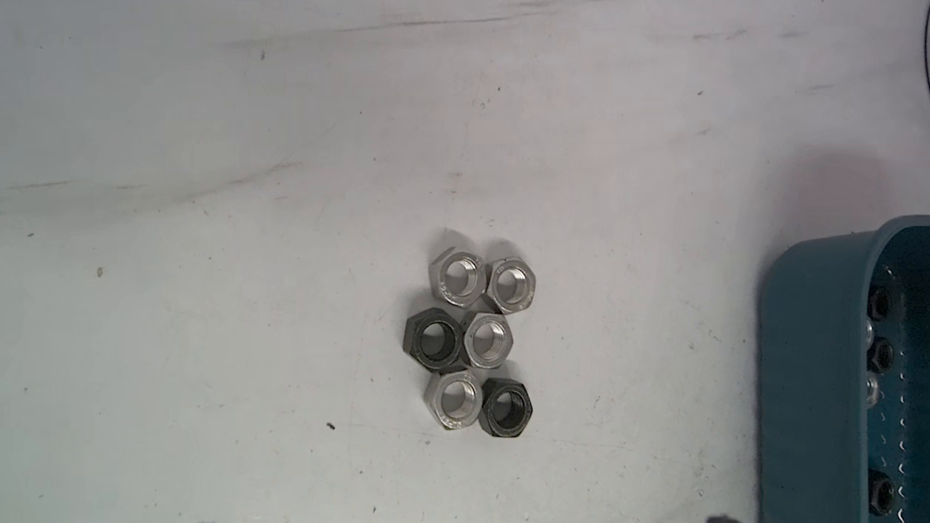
Operator: How far do you reckon the teal storage box seen at (x=894, y=484) is from the shiny hexagonal nut seen at (x=453, y=391)? Roughly is fine.
Robot: roughly 329 mm
Operator: 56 mm wide hole, the black nut seen at (x=434, y=338) pass or not
Write 1 for yes and 0 for no.
Robot: 1
Operator: Which is the more distant of the shiny hexagonal nut seen at (x=453, y=391) and the teal storage box?
Robot: the teal storage box
Operator: How far into the scene is the black nut seen at (x=434, y=338), counting from the camera? Roughly is fine.
Robot: roughly 225 mm
